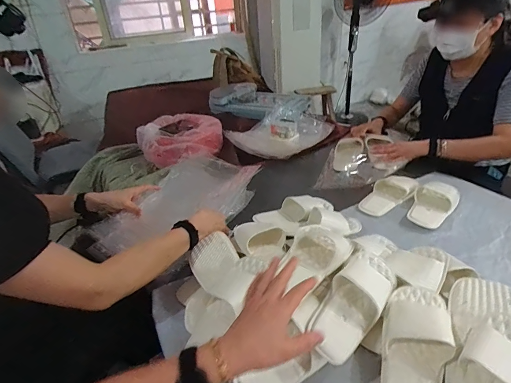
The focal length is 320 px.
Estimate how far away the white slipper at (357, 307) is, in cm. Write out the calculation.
Edges: (378, 257), (324, 357)
True size across the line of sight ≈ 20.5 cm
Size in the image = sqrt((378 - 324)^2 + (357 - 257)^2) = 114 px
Distance = focal length * true size / size in the image = 320 * 20.5 / 114 = 57.5 cm
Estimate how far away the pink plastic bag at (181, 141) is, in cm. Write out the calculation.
Edges: (139, 147), (222, 126)
True size across the line of sight ≈ 33.0 cm
Size in the image = sqrt((222 - 139)^2 + (147 - 126)^2) = 86 px
Distance = focal length * true size / size in the image = 320 * 33.0 / 86 = 122.8 cm
